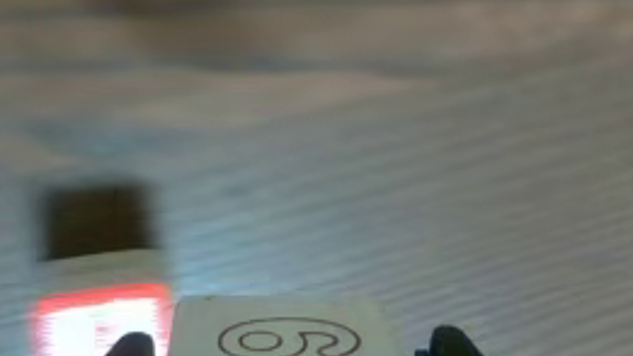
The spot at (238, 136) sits 0.21m from the camera.
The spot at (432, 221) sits 0.23m from the camera.
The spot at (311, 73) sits 0.21m from the camera.
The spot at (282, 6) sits 0.21m from the camera.
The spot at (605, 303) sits 0.25m from the camera.
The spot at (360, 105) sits 0.22m from the camera.
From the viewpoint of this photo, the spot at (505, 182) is 0.23m away.
